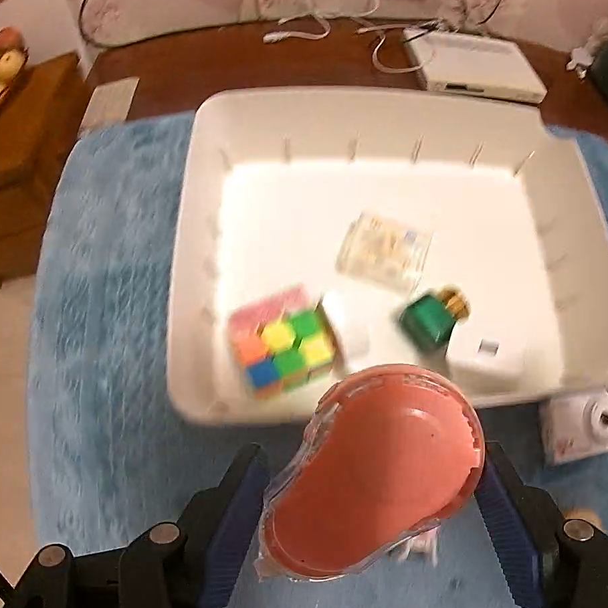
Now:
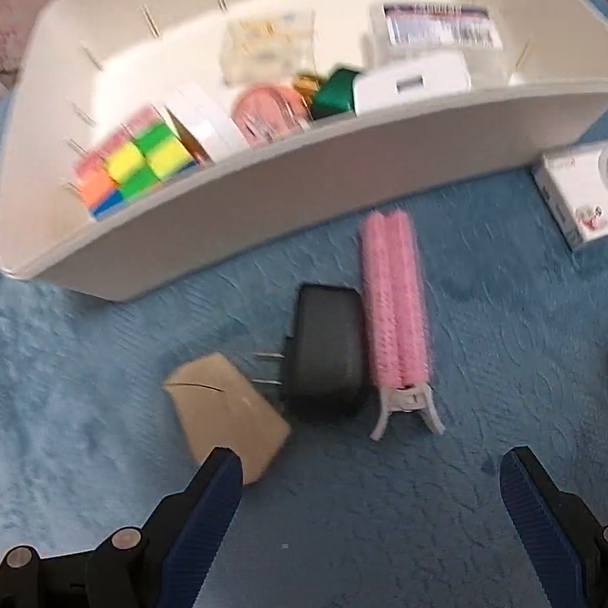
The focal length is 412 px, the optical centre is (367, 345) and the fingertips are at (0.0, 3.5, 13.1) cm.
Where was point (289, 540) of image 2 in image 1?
[318, 603]
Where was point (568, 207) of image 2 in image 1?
[553, 436]
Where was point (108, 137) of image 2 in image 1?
[262, 301]
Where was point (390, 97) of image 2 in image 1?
[472, 355]
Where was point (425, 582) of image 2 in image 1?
out of view
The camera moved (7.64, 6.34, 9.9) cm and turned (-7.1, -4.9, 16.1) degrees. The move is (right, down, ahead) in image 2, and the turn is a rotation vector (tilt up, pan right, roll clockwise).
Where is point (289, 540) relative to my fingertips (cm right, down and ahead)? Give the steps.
Match in image 1: (318, 603)
Lens distortion: too large to triangulate
Estimated depth ≈ 18.2 cm
Right of the camera ≈ -3.8 cm
Down from the camera ≈ 9.5 cm
Offset = (right, down, depth) − fingertips = (-3.8, 9.5, 18.2) − (0.0, 3.5, 13.1) = (-3.8, 6.0, 5.1) cm
Would the fingertips close on that exact spot? no
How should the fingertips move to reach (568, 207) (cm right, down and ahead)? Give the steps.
Match in image 1: (553, 436)
Lens distortion: too large to triangulate
Estimated depth ≈ 19.1 cm
Right of the camera ≈ 10.6 cm
Down from the camera ≈ -7.4 cm
Offset = (right, down, depth) − fingertips = (10.6, -7.4, 19.1) − (0.0, 3.5, 13.1) = (10.6, -10.9, 6.0) cm
Would the fingertips close on that exact spot? no
